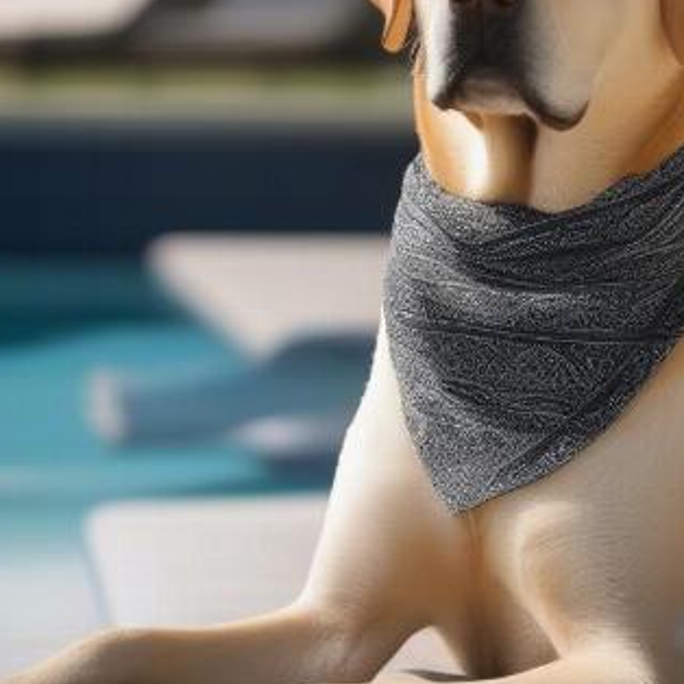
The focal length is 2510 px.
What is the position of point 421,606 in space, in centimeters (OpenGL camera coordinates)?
(8, -26, -250)

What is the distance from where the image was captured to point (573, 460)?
94.0 inches

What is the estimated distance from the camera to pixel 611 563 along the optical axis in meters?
2.33

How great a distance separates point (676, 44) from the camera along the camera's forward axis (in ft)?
7.99

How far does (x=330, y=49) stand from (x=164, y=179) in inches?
129

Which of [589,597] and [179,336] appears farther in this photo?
[179,336]

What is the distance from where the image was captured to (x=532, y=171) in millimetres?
2482

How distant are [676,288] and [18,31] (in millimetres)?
12934

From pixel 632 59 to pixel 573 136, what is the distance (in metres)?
0.09

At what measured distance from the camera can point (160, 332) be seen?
9.92 m

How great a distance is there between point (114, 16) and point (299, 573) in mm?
12162

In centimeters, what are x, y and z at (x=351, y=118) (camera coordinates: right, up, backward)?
(5, 104, -1166)

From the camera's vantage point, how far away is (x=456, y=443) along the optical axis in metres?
2.42

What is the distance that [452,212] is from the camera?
2502 mm

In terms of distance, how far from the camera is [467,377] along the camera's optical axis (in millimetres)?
2469

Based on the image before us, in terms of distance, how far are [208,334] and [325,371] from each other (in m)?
4.13

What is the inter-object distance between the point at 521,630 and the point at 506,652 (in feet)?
0.17

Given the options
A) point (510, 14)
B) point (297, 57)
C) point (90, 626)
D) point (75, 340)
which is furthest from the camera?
point (297, 57)

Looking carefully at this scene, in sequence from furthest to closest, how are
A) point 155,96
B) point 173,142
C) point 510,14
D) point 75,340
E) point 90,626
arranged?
1. point 155,96
2. point 173,142
3. point 75,340
4. point 90,626
5. point 510,14

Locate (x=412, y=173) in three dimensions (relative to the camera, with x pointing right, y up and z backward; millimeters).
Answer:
(73, 175, -2606)

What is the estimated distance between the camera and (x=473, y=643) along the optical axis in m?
2.53

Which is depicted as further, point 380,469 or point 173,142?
point 173,142

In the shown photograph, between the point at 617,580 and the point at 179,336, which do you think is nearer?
the point at 617,580
